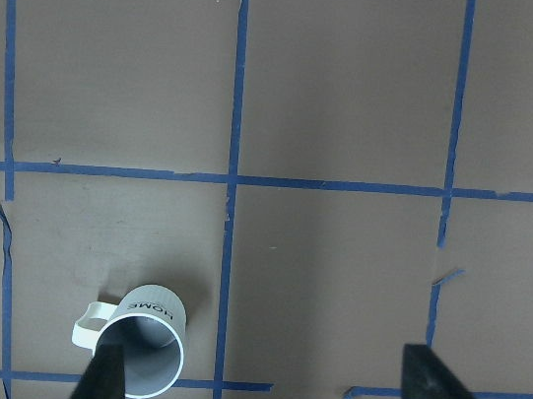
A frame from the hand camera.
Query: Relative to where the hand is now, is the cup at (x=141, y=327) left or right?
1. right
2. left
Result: 2. left
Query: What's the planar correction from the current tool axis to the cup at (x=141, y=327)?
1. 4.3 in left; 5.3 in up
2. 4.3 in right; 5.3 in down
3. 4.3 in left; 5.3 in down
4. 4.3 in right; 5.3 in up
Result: 3. 4.3 in left; 5.3 in down
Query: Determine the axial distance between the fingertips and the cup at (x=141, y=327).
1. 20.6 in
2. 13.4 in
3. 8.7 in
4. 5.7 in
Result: 2. 13.4 in
